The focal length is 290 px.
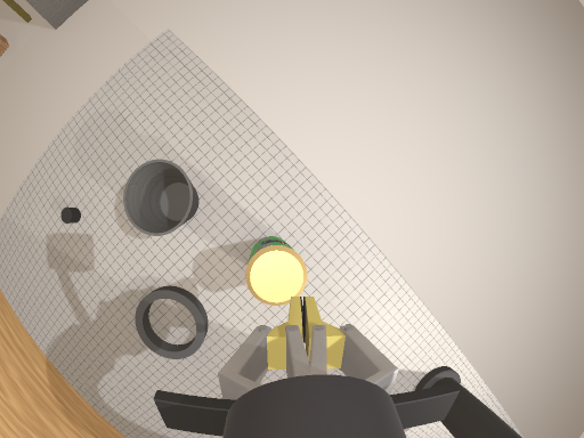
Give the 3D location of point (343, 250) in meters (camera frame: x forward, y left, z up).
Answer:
(0.379, -0.070, -0.042)

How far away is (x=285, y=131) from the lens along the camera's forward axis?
3.329 ft

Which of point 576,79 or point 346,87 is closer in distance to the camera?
point 346,87

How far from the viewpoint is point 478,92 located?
1.116 meters

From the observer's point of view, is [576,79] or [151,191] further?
[576,79]

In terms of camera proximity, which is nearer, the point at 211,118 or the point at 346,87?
the point at 211,118

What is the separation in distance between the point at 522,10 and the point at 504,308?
6.833 ft

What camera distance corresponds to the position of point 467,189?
3.609 ft

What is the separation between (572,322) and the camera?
1.229 meters

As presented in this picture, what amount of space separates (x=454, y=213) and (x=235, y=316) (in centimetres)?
107.3

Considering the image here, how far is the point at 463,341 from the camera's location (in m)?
1.104

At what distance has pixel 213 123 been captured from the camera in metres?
0.360

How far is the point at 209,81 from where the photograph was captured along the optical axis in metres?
0.359

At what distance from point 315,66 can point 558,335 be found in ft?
7.237

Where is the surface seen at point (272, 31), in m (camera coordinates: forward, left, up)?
(1.008, 0.083, 0.779)

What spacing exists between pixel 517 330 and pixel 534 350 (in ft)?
1.043

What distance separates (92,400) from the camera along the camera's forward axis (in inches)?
13.19
